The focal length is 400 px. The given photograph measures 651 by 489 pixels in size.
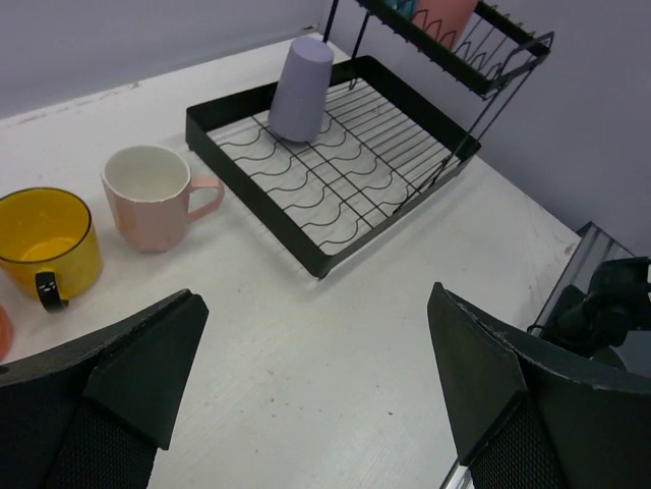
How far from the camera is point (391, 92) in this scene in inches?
29.74

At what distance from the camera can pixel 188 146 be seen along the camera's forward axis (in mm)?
558

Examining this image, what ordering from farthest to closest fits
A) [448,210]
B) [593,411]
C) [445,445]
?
[448,210], [445,445], [593,411]

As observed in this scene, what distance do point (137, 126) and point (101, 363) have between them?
57.7 centimetres

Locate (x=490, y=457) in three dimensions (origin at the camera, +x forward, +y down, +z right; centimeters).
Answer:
(9.5, 5.1, 3.9)

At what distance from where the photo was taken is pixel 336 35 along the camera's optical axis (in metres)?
0.920

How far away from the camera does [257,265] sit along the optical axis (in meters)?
0.504

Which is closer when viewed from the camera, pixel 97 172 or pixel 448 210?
pixel 97 172

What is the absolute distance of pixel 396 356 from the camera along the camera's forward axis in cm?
48.7

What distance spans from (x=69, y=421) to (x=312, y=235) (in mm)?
465

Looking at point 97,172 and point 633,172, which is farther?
point 633,172

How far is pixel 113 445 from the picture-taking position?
92 mm

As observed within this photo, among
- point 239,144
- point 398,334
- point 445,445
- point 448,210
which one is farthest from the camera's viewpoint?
point 448,210

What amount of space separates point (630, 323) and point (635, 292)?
43mm

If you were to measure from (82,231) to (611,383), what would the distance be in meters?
0.472

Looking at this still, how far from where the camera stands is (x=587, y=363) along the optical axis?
0.250 ft

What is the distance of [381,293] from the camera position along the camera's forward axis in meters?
0.533

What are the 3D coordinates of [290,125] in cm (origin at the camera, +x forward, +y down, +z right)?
(59.7, -18.3, -6.3)

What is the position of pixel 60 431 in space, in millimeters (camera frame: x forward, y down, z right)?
(74, 35, -51)

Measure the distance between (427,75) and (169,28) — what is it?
1.652 feet

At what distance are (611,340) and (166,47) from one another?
2.606 ft

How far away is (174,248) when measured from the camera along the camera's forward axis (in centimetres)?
48.3

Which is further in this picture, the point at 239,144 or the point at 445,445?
the point at 239,144
